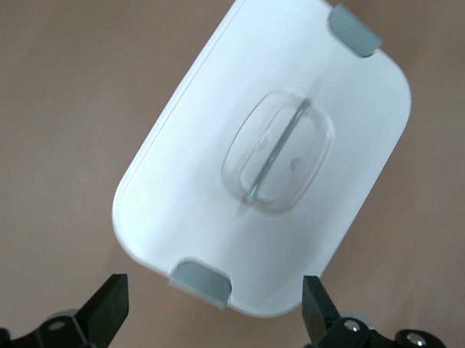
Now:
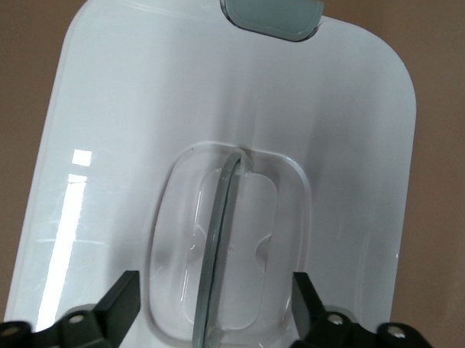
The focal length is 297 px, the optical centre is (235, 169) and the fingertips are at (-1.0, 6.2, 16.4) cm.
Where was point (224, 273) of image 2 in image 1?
[269, 165]
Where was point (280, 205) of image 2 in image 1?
[313, 142]
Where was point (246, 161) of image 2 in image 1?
[307, 109]
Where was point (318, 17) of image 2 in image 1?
[375, 48]
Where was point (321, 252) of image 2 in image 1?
[324, 178]
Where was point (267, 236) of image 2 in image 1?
[300, 156]
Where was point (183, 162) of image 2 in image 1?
[274, 93]
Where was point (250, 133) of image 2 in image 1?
[315, 94]
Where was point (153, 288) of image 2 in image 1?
[229, 156]
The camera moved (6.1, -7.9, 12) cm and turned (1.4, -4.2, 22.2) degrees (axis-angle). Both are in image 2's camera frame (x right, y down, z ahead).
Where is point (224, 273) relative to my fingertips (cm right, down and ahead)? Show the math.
Same point in image 1: (269, 165)
Lens distortion: small
With the camera's turn undone = (269, 165) rotated by (-1.4, 4.2, -22.2) degrees = (288, 155)
Shift in y = 155 - 273 = -118 px
Pixels from centre = 155 - 169 = -14 px
Depth = (focal length · move down - pixels from centre · move ahead) / shift = (297 · (-7.9) - (-14) · 12) / (-118) = (-2346.3 - (-168)) / (-118) = -2178.3 / (-118) = 18.5 cm
Right of the camera = (x - centre x) · depth / focal length = (224 - 235) · 18.5 / 297 = -0.7 cm
Down from the camera = (y - centre y) · depth / focal length = (273 - 169) · 18.5 / 297 = 6.5 cm
Offset = (right, down, depth) - fingertips = (-0.7, 6.5, 18.5) - (-1.0, 6.2, 16.4) = (0.3, 0.3, 2.1) cm
Between the fingers? no
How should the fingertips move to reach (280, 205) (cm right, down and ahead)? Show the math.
Same point in image 1: (313, 142)
Lens distortion: small
With the camera's turn undone = (313, 142) rotated by (-1.4, 4.2, -22.2) degrees = (321, 117)
Shift in y = 117 - 205 = -88 px
Pixels from centre = 117 - 169 = -52 px
Depth = (focal length · move down - pixels from centre · move ahead) / shift = (297 · (-7.9) - (-52) · 12) / (-88) = (-2346.3 - (-624)) / (-88) = -1722.3 / (-88) = 19.6 cm
Right of the camera = (x - centre x) · depth / focal length = (280 - 235) · 19.6 / 297 = 3.0 cm
Down from the camera = (y - centre y) · depth / focal length = (205 - 169) · 19.6 / 297 = 2.4 cm
Offset = (right, down, depth) - fingertips = (3.0, 2.4, 19.6) - (-1.0, 6.2, 16.4) = (4.0, -3.8, 3.2) cm
Between the fingers? no
